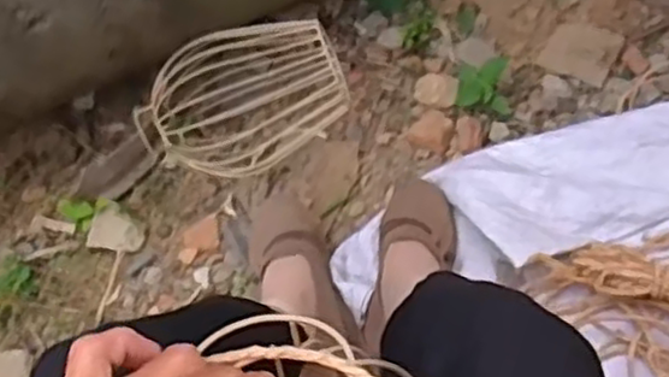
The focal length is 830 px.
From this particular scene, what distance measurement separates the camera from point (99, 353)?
0.353m

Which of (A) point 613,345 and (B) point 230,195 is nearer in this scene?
(A) point 613,345

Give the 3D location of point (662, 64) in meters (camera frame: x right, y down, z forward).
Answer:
(0.443, -0.167, 1.094)

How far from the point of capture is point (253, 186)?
3.555 feet

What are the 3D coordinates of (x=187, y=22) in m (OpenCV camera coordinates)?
(-0.182, -0.206, 1.036)

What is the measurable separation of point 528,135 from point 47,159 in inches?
25.03

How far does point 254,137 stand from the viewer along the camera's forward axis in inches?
44.26

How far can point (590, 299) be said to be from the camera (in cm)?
93.0

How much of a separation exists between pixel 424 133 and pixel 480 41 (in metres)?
0.199

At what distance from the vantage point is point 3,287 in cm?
105.4

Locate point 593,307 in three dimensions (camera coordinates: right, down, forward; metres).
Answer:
(0.291, 0.134, 0.923)

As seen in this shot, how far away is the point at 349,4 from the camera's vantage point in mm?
1220

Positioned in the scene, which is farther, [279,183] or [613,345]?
[279,183]

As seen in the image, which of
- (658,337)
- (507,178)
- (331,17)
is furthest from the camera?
(331,17)

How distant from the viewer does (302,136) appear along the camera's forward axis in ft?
3.594

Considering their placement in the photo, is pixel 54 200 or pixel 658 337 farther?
pixel 54 200

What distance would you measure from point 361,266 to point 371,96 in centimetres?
26.8

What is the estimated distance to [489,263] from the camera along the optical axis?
3.160 feet

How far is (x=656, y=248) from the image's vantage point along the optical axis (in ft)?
3.173

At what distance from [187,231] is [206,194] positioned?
0.200 feet

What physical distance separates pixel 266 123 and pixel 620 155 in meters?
0.461

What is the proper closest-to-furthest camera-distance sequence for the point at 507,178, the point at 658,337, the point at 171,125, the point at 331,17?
the point at 658,337 < the point at 507,178 < the point at 171,125 < the point at 331,17

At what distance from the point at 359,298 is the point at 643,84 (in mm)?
489
